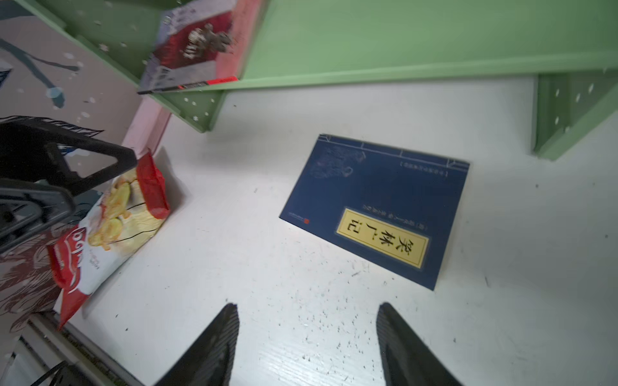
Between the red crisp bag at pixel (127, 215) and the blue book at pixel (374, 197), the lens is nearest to the blue book.
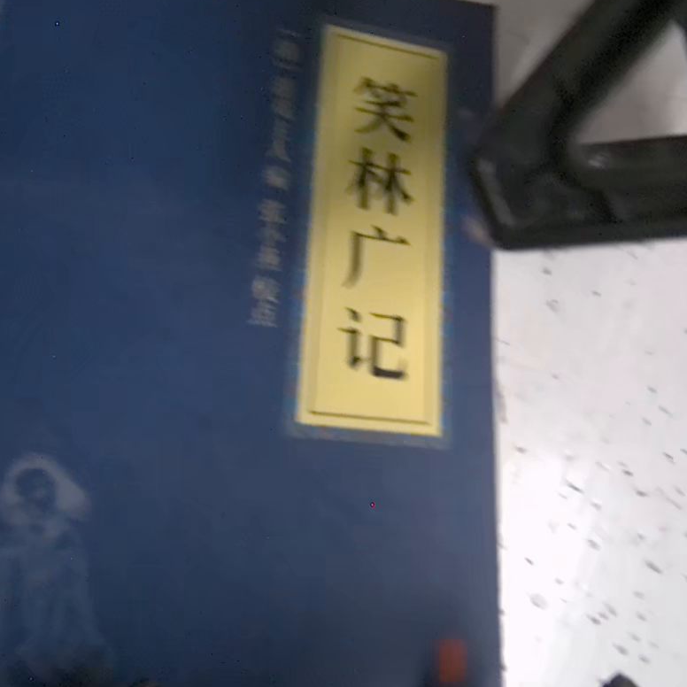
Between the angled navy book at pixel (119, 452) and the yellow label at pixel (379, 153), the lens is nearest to the angled navy book.
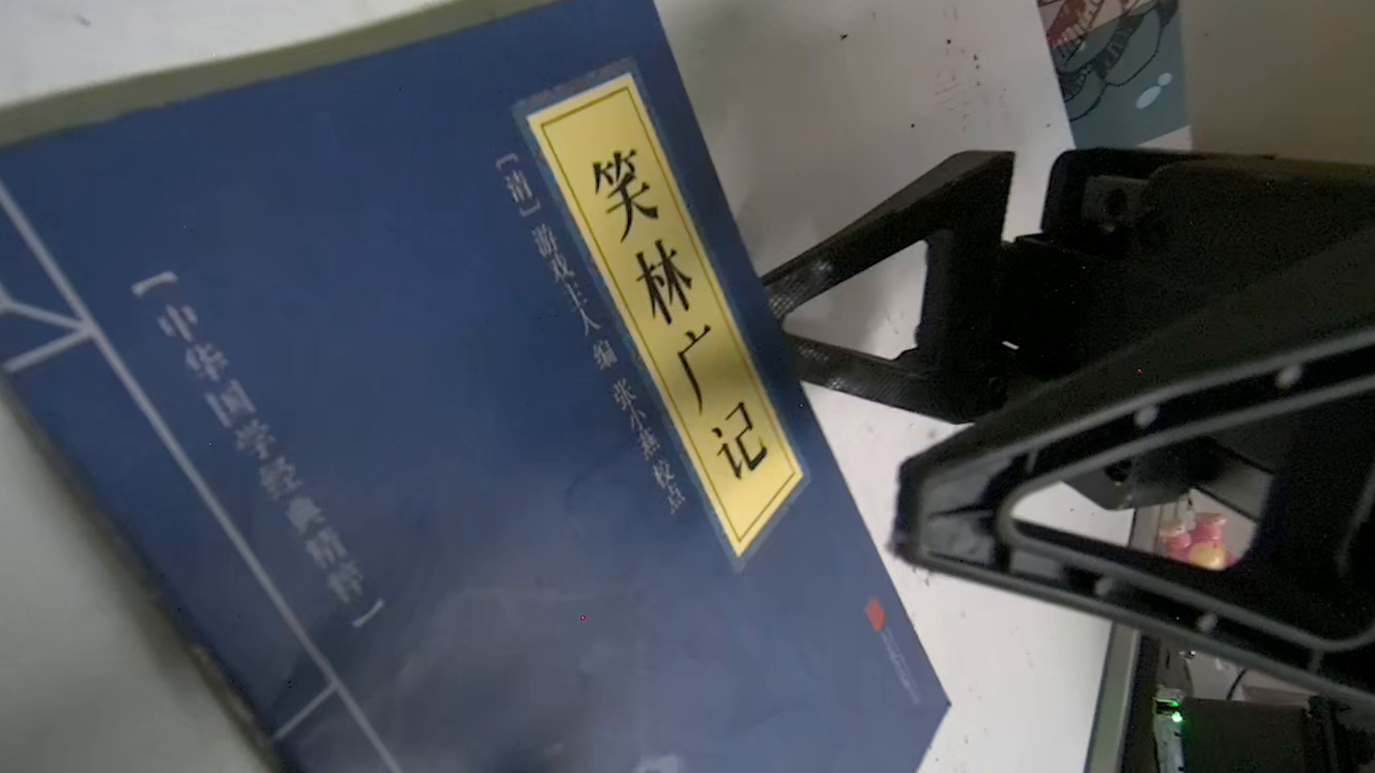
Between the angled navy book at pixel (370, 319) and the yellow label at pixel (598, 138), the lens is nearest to the angled navy book.
